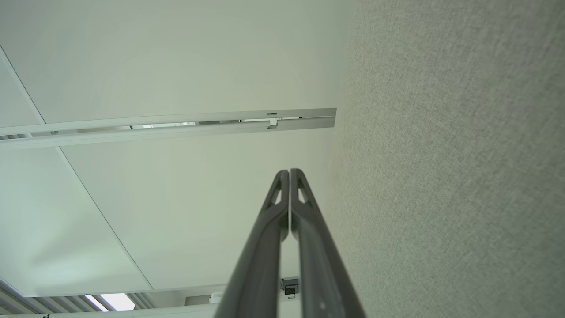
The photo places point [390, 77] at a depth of 213 millimetres.
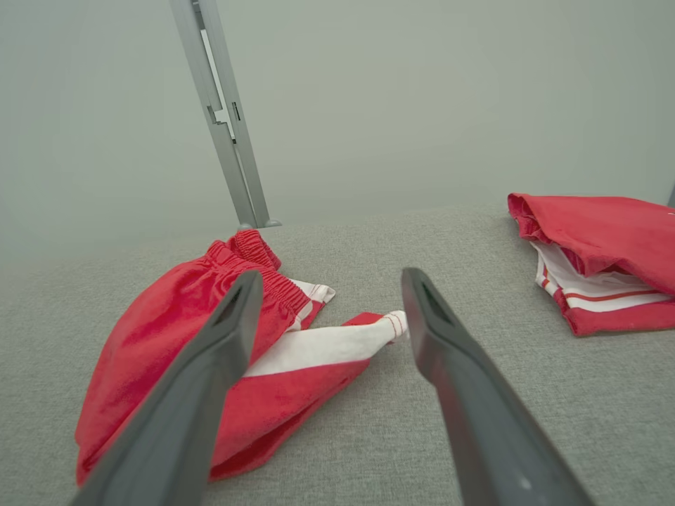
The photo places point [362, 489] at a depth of 178 millimetres.
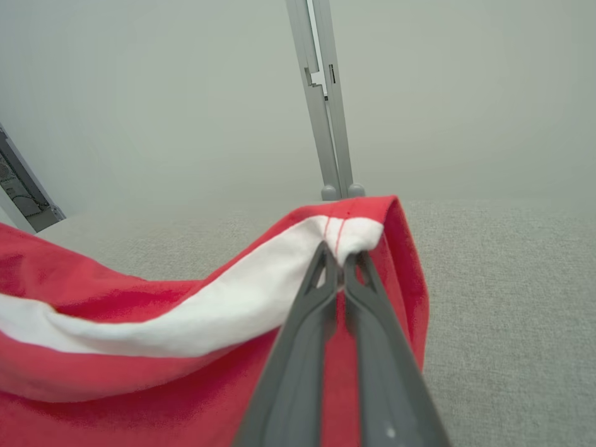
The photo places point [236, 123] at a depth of 742 millimetres.
